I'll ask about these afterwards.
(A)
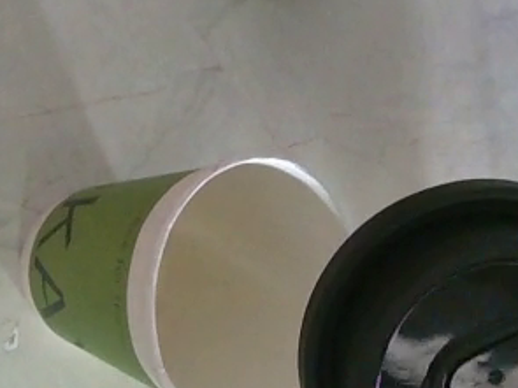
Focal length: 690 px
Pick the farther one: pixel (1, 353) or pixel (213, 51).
Pixel (213, 51).

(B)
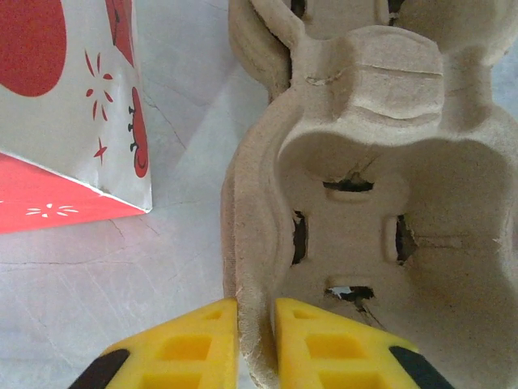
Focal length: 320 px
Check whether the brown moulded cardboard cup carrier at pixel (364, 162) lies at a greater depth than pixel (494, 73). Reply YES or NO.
NO.

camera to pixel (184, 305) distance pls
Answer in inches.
~6.1 in.

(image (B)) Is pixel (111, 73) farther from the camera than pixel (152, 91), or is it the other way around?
Pixel (152, 91).

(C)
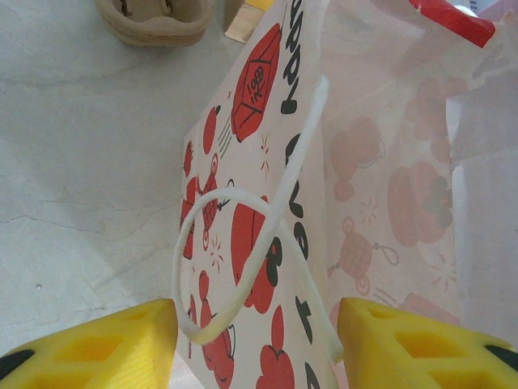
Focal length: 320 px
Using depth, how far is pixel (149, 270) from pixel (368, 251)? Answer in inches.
~7.9 in.

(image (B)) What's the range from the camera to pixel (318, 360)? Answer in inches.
~2.3 in.

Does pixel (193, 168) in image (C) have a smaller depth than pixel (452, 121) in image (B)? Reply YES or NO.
NO.

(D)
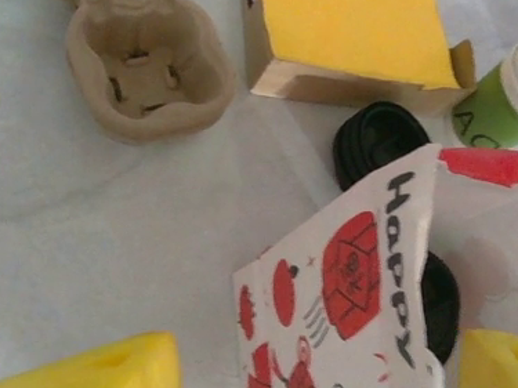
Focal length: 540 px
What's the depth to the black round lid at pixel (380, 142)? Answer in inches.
~18.1 in.

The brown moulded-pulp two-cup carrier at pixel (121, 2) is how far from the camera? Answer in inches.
~15.0 in.

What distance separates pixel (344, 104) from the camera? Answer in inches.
~19.3 in.

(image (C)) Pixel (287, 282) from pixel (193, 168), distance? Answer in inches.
~7.2 in.

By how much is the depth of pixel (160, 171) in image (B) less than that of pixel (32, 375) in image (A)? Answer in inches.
4.4 in.

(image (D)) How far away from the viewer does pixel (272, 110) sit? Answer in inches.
~18.5 in.

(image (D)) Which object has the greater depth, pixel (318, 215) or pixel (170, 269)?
Pixel (170, 269).

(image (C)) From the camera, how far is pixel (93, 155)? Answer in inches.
~11.7 in.

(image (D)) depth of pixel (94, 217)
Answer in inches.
~15.5 in.

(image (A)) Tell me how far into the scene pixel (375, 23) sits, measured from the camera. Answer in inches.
~17.1 in.

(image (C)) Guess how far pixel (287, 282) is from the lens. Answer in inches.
~4.5 in.

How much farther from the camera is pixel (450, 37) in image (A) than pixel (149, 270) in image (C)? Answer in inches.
7.6 in.

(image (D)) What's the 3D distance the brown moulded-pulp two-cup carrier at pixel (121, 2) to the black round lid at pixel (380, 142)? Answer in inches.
~9.2 in.

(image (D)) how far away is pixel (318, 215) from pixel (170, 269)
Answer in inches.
~6.4 in.

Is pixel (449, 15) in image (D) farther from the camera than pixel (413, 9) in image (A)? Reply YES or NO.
YES.

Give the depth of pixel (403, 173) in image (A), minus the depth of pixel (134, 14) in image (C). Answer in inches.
5.7 in.

